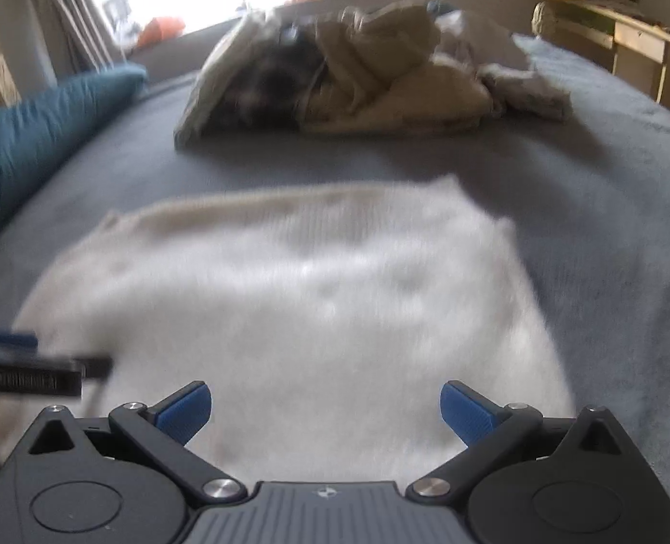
**Question:** What's the 3D distance the spot at pixel [254, 438] to the spot at pixel [197, 145]?
**Answer:** approximately 17.9 inches

**Question:** In this picture, how far from the camera is the spot at pixel [397, 200]?
**Answer:** approximately 11.0 inches

**Question:** The spot at pixel [398, 279] or the spot at pixel [136, 244], which one's closer?
**Answer:** the spot at pixel [398, 279]

**Question:** Figure out whether the spot at pixel [197, 145] or the spot at pixel [325, 109] is nearer the camera.
**Answer:** the spot at pixel [325, 109]

**Question:** As seen in the photo, which lies farther from the camera: the spot at pixel [254, 438] or the spot at pixel [419, 95]?
**Answer:** the spot at pixel [419, 95]

**Question:** Quick check: how far is the spot at pixel [136, 244] from the spot at pixel [398, 279]?
**Answer:** approximately 9.9 inches

